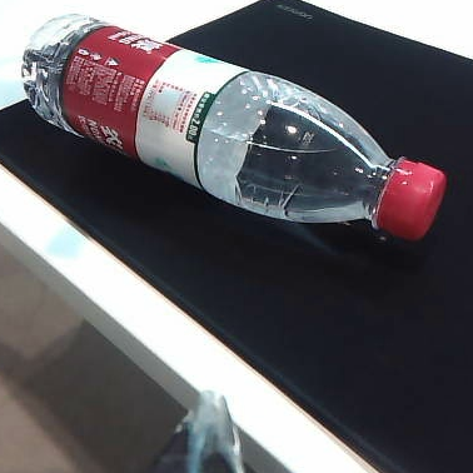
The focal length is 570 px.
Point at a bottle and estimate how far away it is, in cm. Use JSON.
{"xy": [248, 137], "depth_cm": 24.9}
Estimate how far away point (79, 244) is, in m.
0.275
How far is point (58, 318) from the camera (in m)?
1.144
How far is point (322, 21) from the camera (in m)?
0.451
